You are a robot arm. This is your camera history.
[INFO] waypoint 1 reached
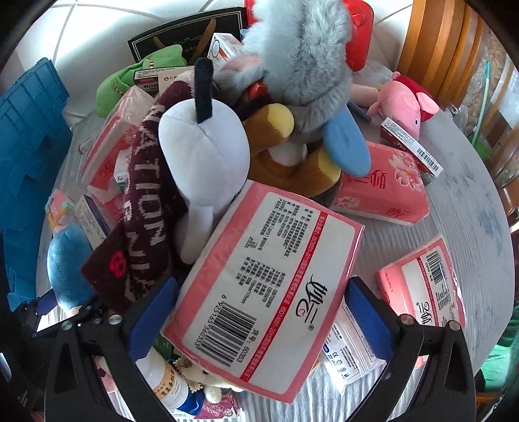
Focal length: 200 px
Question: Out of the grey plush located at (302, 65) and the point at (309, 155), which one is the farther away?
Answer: the point at (309, 155)

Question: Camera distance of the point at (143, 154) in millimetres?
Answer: 106 mm

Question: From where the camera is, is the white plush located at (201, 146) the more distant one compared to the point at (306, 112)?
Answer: no

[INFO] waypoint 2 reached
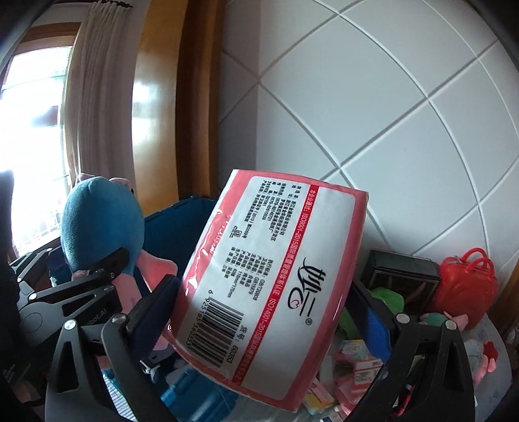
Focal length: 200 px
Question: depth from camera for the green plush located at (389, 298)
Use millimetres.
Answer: 477 mm

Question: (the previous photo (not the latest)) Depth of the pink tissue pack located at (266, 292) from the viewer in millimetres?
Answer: 96 mm

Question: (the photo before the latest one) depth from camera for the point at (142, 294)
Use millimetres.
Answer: 107 mm

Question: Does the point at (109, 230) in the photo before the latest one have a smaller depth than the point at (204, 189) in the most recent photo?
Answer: yes

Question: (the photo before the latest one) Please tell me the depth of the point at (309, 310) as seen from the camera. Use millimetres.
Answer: 91 mm

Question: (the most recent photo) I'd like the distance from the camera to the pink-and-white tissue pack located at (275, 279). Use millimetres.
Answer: 87 mm

